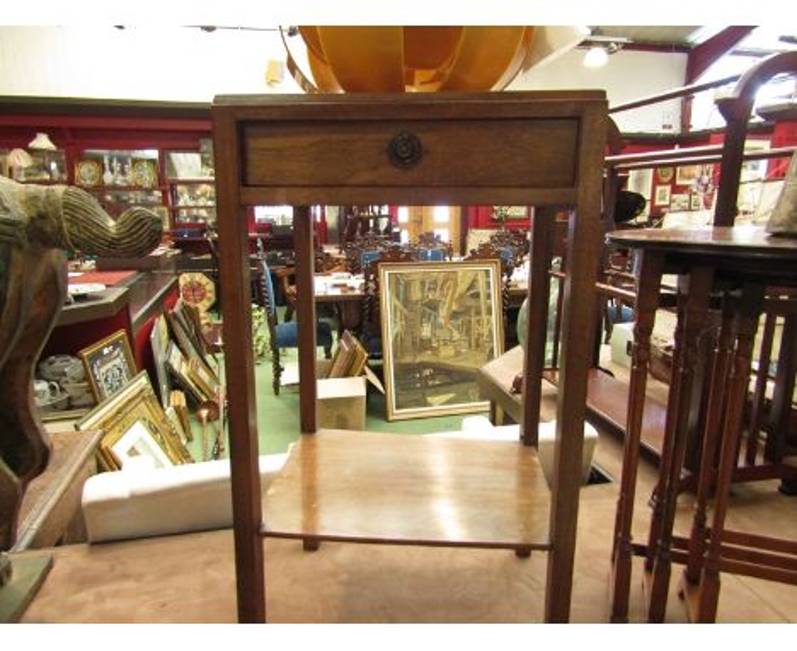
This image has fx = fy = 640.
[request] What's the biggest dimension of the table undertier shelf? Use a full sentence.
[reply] Lengthwise, the table undertier shelf comes in at around 38.3 cm.
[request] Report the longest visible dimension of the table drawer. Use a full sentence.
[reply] From one end to the other, the table drawer is roughly 34.0 cm.
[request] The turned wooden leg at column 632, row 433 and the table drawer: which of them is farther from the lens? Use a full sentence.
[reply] Comparing the turned wooden leg at column 632, row 433 with the table drawer, the object at greater depth is the turned wooden leg.
